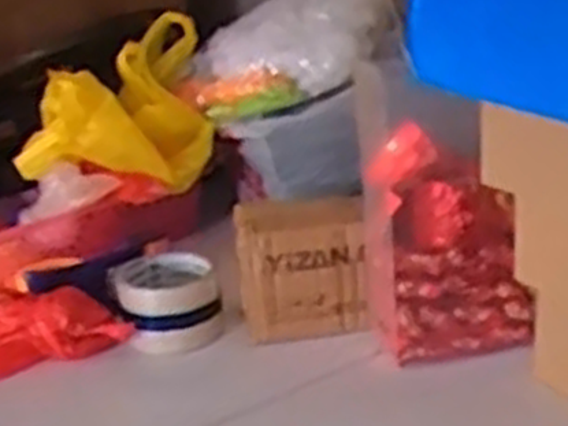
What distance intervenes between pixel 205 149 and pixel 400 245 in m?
0.349

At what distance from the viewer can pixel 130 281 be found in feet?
3.259

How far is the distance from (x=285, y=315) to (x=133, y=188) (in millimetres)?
223

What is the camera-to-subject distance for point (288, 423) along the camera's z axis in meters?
0.868

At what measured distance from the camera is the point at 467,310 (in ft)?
2.874

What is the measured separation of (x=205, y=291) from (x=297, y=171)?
0.703 feet

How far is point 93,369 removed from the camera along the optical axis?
3.194ft

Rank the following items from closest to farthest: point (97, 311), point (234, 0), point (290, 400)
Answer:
1. point (290, 400)
2. point (97, 311)
3. point (234, 0)

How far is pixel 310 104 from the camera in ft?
3.608

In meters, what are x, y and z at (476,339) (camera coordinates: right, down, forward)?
(0.154, 0.101, 0.890)

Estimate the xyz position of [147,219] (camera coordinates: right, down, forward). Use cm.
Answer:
(-13.8, 0.7, 110.6)

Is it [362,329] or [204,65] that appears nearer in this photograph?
[362,329]

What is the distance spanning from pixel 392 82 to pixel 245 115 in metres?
0.307

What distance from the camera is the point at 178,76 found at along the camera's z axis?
1.182 m

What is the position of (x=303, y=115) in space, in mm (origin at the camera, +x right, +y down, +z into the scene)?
(19, -97, 1112)

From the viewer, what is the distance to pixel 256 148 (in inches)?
44.87

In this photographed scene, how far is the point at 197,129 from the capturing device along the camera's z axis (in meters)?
1.136

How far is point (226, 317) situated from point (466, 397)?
0.218 metres

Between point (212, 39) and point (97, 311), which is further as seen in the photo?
point (212, 39)

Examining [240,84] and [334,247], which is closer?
[334,247]

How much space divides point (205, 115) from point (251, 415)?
37.4 centimetres

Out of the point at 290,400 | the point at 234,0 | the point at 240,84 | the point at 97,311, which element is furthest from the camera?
the point at 234,0

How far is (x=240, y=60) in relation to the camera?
1.120m
